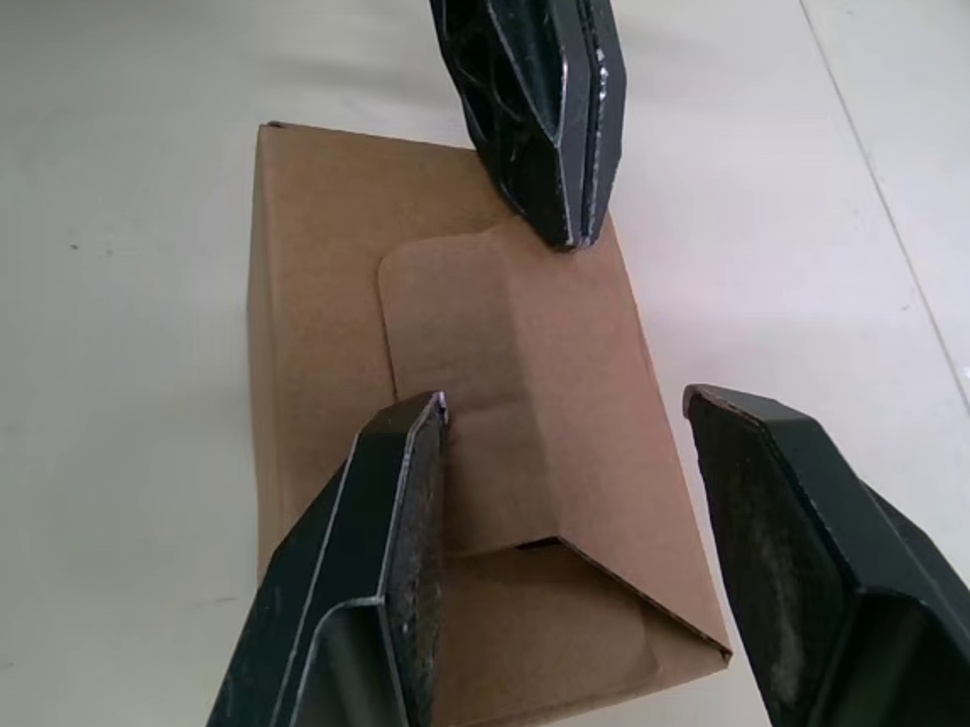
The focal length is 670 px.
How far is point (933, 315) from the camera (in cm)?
25.8
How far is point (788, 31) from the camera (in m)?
0.303
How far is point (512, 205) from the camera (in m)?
0.118
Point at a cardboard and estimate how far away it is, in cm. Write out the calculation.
Position in the image: (401, 283)
Opposite edges: (364, 135), (529, 724)
Size in the image = √((529 − 364)² + (724 − 135)²) = 612 px
Physical size ≈ 10.2 cm
Depth = focal length × physical size / size in the image = 670 × 10.2 / 612 = 11.2 cm
